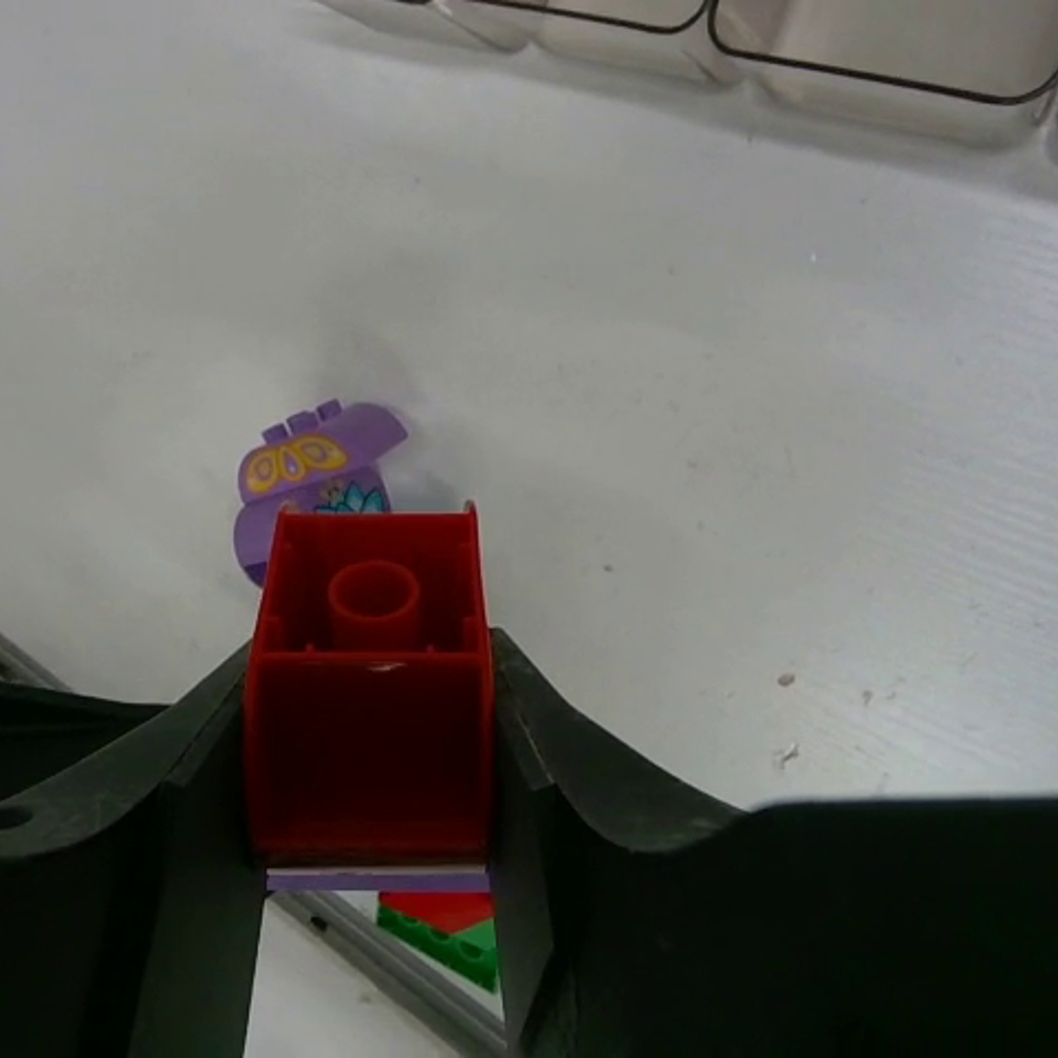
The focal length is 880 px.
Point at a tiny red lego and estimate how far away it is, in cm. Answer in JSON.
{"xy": [371, 717], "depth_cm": 11.5}
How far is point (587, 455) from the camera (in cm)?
31.2
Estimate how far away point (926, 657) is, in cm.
26.5
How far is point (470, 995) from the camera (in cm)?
39.3
